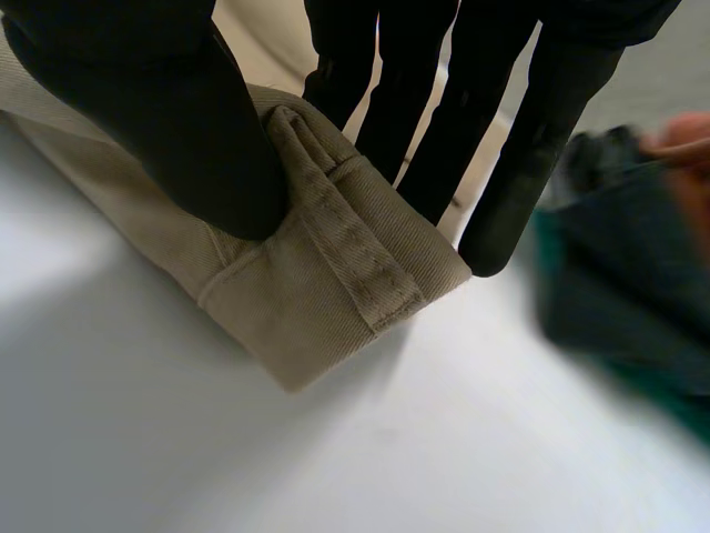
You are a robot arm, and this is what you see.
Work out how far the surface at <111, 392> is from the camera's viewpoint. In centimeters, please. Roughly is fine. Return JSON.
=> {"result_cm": 12}
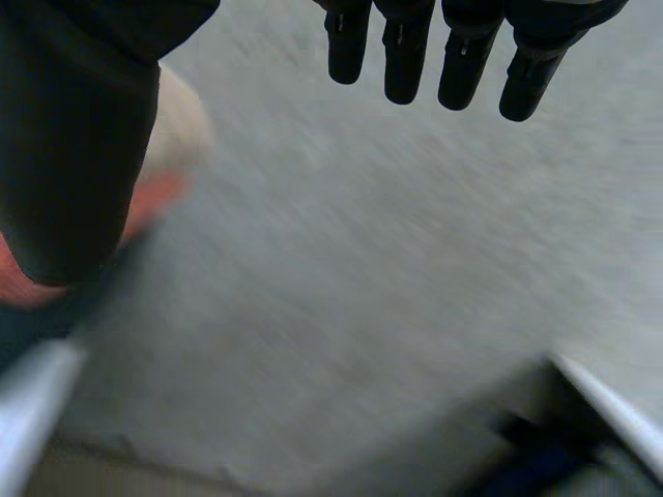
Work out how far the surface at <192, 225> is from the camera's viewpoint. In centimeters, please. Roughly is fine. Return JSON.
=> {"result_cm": 69}
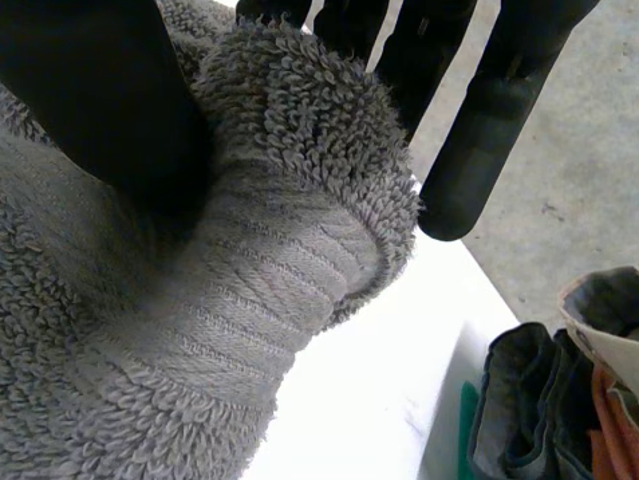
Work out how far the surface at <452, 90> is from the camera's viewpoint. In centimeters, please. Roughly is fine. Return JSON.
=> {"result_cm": 64}
